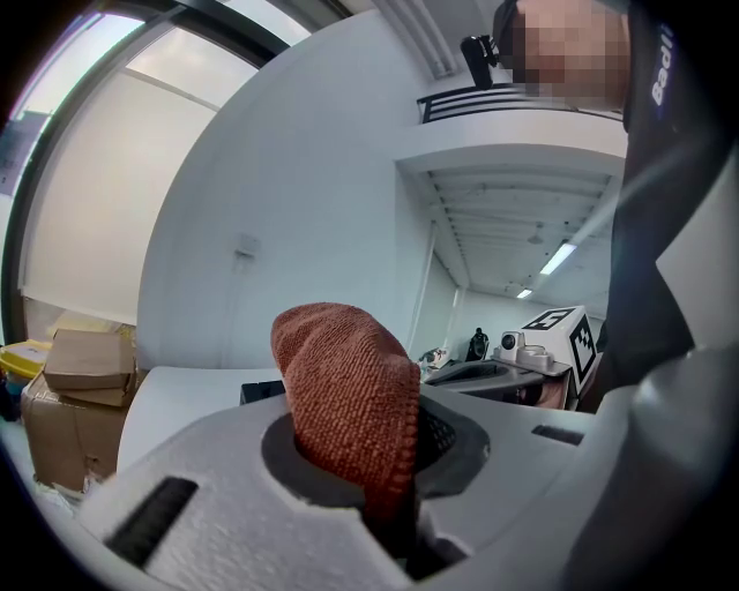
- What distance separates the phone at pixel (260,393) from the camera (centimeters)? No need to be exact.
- The depth is 37 cm.
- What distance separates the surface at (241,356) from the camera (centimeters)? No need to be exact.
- The depth is 65 cm.
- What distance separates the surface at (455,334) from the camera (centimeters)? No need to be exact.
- The depth is 456 cm.
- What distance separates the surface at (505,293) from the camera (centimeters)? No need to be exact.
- The depth is 390 cm.
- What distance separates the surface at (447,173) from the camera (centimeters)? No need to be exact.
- The depth is 143 cm.
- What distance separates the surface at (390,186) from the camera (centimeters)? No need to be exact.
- The depth is 130 cm.
